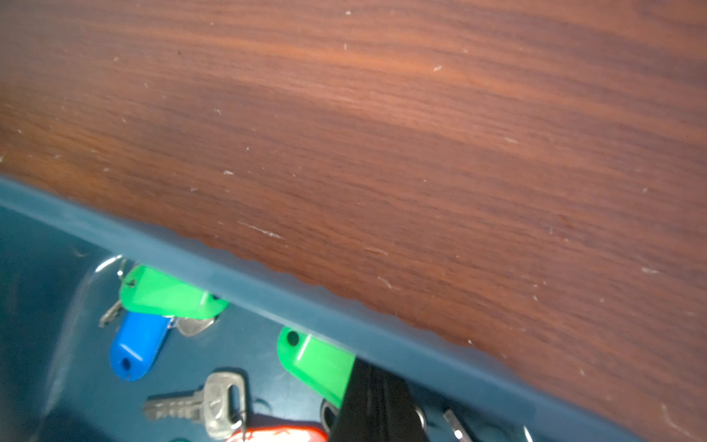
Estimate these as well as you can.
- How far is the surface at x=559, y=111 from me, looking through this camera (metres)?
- 0.115 m
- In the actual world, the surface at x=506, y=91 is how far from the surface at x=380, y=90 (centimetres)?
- 6.1 cm
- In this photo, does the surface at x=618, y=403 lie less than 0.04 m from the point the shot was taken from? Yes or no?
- no
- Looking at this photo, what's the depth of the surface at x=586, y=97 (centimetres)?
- 11.5 cm
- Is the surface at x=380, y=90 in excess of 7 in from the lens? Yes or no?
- no
